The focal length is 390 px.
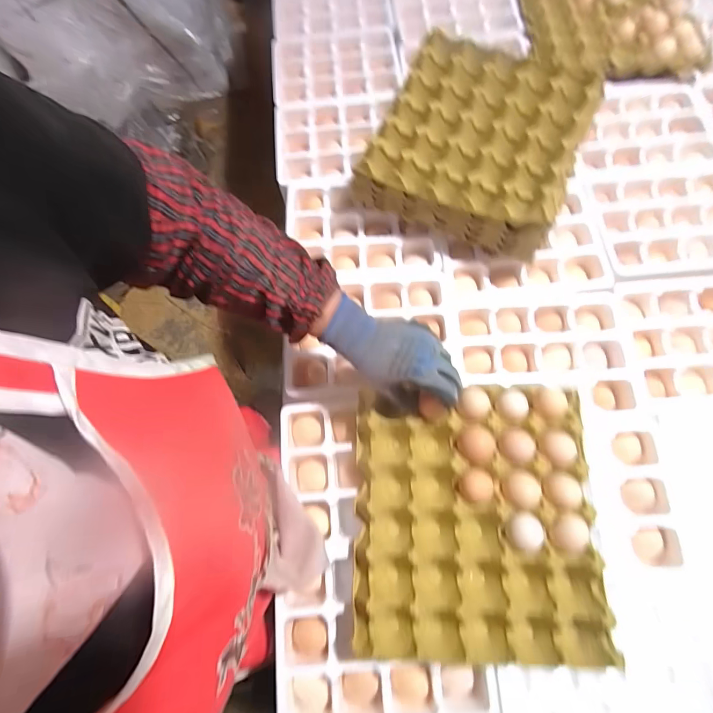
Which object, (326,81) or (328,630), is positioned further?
(326,81)

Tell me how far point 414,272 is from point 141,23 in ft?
3.770

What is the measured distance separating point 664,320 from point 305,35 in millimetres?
854

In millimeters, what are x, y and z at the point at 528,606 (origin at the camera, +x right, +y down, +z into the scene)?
(190, 276, 428)

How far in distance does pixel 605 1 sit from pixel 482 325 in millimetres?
723

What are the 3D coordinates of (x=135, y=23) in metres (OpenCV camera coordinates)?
(-0.608, -0.917, 1.068)

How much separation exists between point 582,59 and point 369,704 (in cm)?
105.1

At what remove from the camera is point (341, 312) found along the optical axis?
419mm

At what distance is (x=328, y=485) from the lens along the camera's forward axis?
1.649 feet

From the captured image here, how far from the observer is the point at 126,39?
1.104 m

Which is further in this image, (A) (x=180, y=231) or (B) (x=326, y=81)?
(B) (x=326, y=81)

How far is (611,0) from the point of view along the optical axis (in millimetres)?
745

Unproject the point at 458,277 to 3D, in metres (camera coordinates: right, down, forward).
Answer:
(0.160, -0.125, 0.611)

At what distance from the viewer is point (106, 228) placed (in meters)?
0.243

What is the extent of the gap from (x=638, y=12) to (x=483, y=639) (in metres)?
1.045

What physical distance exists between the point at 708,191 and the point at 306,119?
0.691 m

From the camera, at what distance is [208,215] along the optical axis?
0.363 m

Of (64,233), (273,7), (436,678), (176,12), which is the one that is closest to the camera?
(64,233)

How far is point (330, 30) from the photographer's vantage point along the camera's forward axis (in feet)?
2.632

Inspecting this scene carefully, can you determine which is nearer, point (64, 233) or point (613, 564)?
point (64, 233)

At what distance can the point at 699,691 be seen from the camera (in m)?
0.430

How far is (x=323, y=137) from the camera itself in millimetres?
720

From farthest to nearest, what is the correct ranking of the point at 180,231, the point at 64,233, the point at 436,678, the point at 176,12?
the point at 176,12, the point at 436,678, the point at 180,231, the point at 64,233
